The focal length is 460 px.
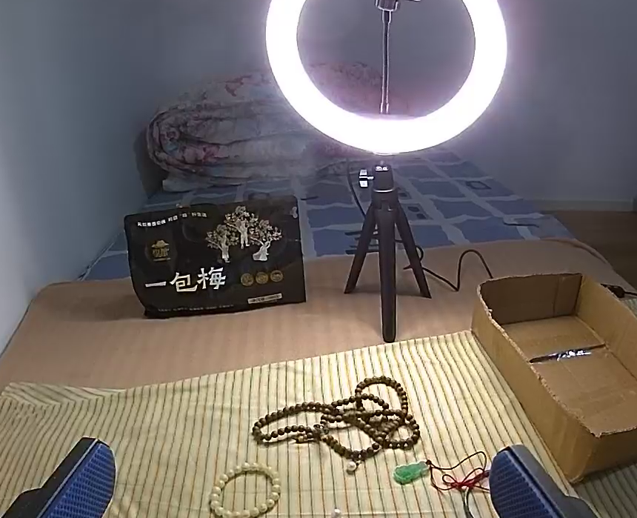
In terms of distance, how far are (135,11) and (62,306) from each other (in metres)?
1.008

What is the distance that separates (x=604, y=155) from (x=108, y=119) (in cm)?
205.5

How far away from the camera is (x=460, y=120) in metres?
0.472

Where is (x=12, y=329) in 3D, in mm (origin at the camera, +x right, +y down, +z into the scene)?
(-468, 95, 583)

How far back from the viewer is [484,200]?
41.84 inches

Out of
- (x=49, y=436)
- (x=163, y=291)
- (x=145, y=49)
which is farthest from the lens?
(x=145, y=49)

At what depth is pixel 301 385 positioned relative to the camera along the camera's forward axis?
463 mm

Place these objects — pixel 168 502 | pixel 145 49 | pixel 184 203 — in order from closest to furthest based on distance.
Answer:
pixel 168 502, pixel 184 203, pixel 145 49

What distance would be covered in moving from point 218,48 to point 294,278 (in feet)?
3.748

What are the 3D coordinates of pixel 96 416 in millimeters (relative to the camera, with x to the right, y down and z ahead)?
(-236, 162, 424)

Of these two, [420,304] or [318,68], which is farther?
[420,304]

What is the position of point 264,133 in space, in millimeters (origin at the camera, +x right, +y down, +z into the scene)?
(-147, -357, 1251)

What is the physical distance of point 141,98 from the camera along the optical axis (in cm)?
124.8

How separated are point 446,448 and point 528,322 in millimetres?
239

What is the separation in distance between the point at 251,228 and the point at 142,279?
0.537ft

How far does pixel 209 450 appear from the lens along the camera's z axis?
0.381 m

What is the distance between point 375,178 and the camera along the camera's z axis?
532 millimetres

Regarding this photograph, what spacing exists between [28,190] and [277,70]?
49.2cm

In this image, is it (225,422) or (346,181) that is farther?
(346,181)

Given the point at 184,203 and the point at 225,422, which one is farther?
the point at 184,203

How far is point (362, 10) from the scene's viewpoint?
4.946 feet

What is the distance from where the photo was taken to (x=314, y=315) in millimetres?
598

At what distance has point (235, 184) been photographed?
128.0cm
